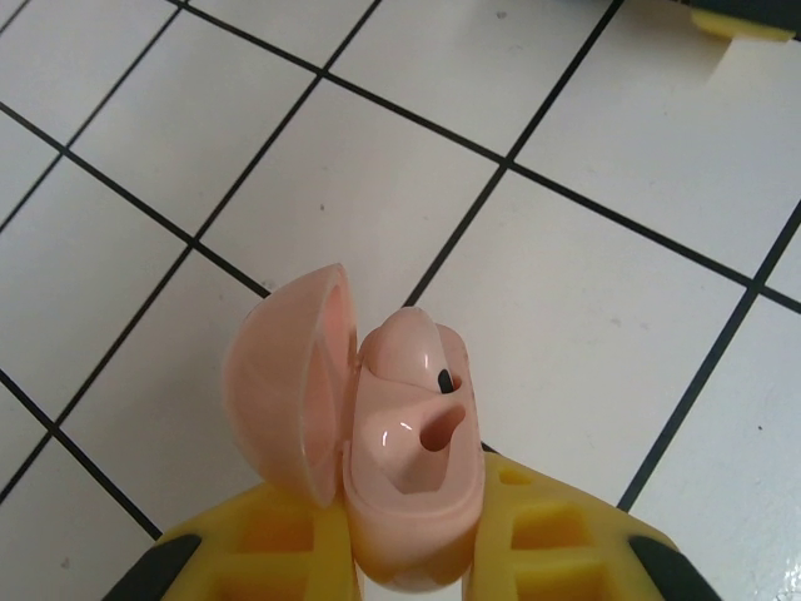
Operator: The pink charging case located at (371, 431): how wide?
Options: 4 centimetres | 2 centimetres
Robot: 4 centimetres
